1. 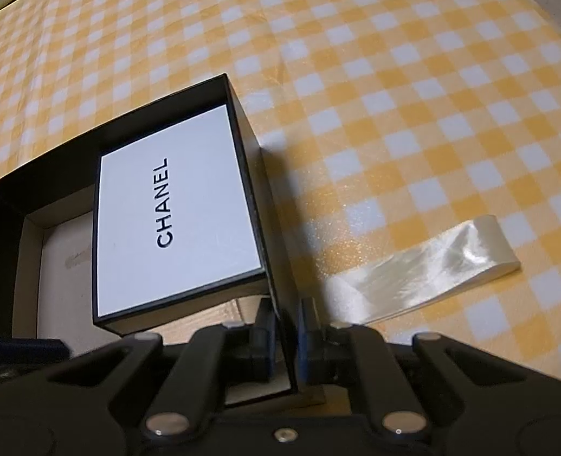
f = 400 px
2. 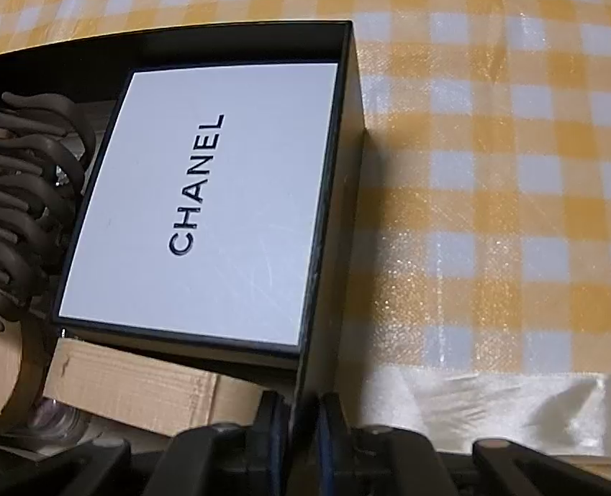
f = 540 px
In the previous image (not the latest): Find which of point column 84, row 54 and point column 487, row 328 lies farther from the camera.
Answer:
point column 84, row 54
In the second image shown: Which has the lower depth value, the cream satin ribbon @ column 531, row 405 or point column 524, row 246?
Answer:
the cream satin ribbon @ column 531, row 405
